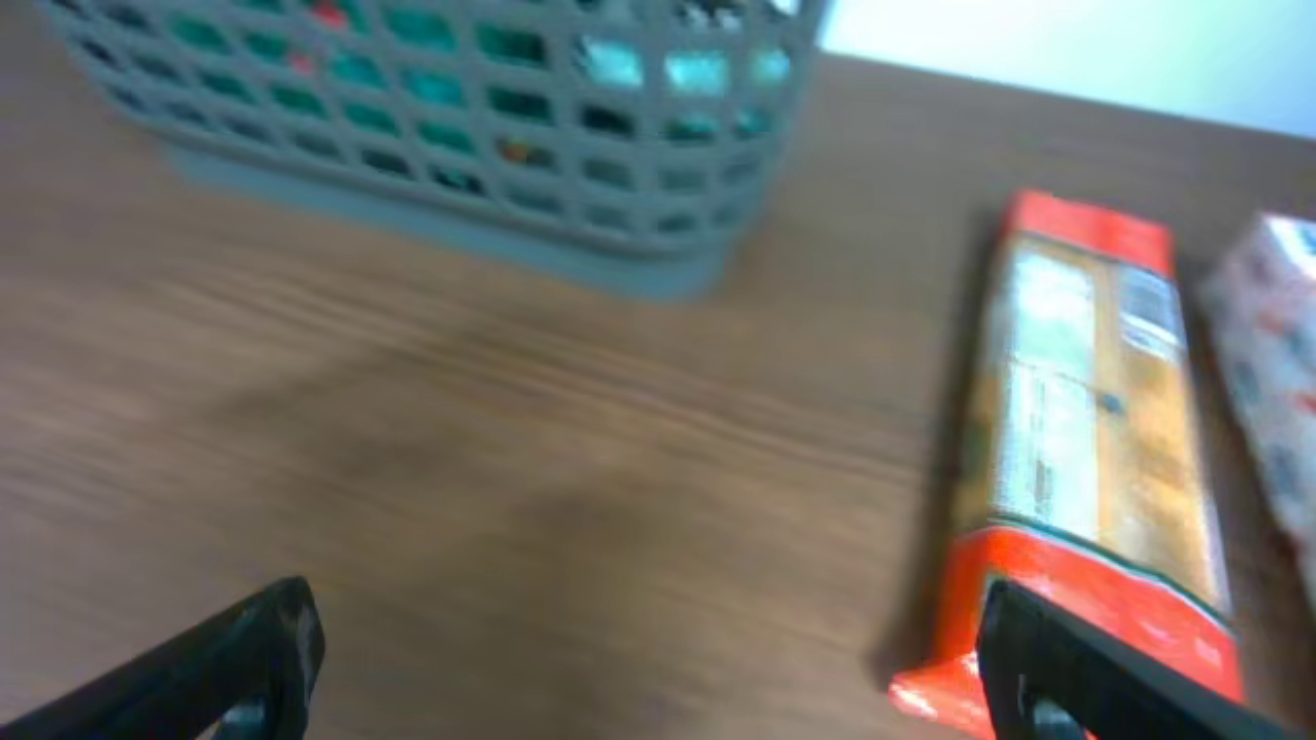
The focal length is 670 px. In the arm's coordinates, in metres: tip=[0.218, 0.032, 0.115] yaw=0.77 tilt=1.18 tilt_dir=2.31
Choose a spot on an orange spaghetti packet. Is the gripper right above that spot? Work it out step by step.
Orange spaghetti packet: pixel (1084, 510)
Spot straight below the gripper: below the picture
Error right in the picture ≈ 0.153 m
Error up in the picture ≈ 0.079 m
Picture right, in the arm's axes = (cos(yaw), sin(yaw)) = (cos(0.77), sin(0.77)) = (0.718, 0.696)
Picture up, in the arm's axes = (-sin(yaw), cos(yaw)) = (-0.696, 0.718)
Move = error right * picture right + error up * picture up = 0.153 * (0.718, 0.696) + 0.079 * (-0.696, 0.718) = (0.055, 0.163) m
Target = tip + move = (0.218, 0.032) + (0.055, 0.163) = (0.273, 0.195) m
Length of the move = sqrt(0.055^2 + 0.163^2) = 0.172 m
Lined up (within 0.02 m)? 0.172 >= 0.02, so no
